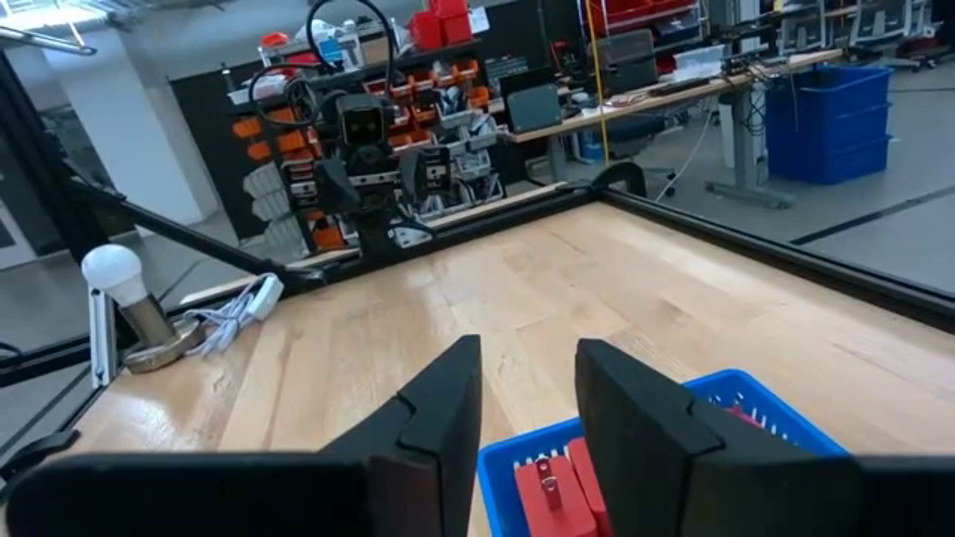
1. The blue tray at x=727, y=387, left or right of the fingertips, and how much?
5 in to the right.
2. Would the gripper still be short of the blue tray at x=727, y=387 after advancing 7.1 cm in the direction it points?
Yes.
